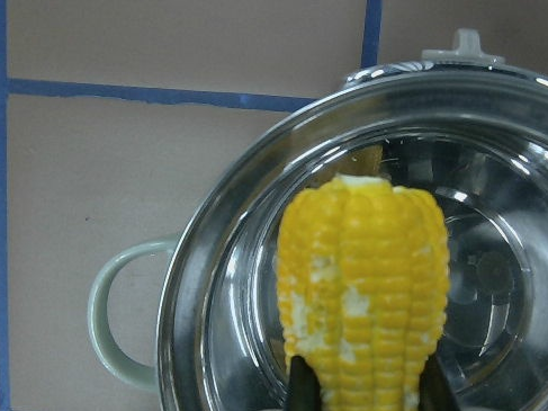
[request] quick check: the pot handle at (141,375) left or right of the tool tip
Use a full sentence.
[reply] Relative to the end effector, the pot handle at (141,375) falls on the left.
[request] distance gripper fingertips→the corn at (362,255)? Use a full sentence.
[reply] The corn at (362,255) sits 4.5 cm from the gripper's fingertips.
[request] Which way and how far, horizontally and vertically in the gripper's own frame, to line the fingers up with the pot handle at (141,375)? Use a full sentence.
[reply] The alignment correction needed for the pot handle at (141,375) in the gripper's own frame is 9.5 cm to the left and 3.0 cm down.
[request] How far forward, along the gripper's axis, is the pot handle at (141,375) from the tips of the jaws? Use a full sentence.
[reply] Along the tool axis, the pot handle at (141,375) sits beyond the tool tip by 7.4 cm.
